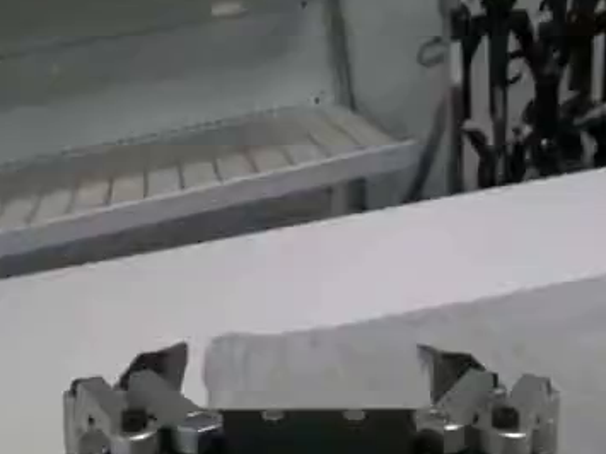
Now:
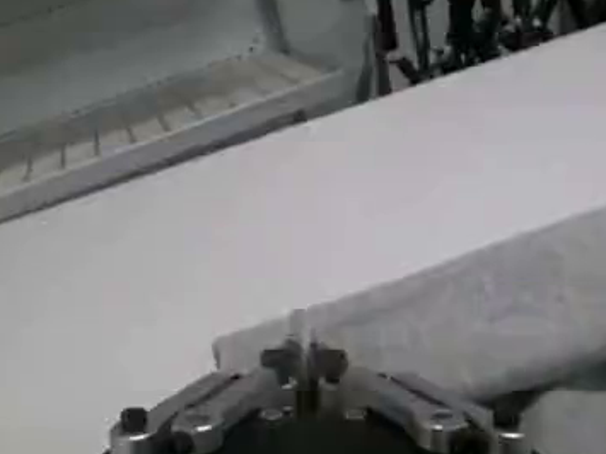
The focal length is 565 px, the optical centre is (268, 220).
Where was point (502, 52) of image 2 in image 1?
[584, 139]
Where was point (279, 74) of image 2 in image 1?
[344, 133]
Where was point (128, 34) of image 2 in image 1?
[195, 71]
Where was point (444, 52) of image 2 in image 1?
[523, 132]
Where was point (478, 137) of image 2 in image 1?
[576, 274]
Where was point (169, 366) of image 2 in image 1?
out of view
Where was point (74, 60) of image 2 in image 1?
[136, 89]
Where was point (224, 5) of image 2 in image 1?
[296, 53]
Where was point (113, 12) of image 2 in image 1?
[183, 47]
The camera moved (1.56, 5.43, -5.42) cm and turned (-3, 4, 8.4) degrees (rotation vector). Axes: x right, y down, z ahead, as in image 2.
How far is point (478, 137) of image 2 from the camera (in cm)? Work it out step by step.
Match in image 1: (576, 274)
Lens distortion: small
Corrected for the turn = (576, 274) rotated by (3, -4, -8.4) degrees = (529, 202)
Disparity in y = 202 - 137 = 65 px
Pixels from centre = 202 - 220 = -18 px
Depth = (focal length * move down - pixels from centre * move ahead) / disparity = (565 * 5.43 - (-18) * (-5.42)) / 65 = (3067.95 - 97.56) / 65 = 2970.39 / 65 = 45.7 cm
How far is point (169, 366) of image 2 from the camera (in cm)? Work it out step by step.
Match in image 1: out of view, so can't triangulate
Depth by eye: about 30.0 cm
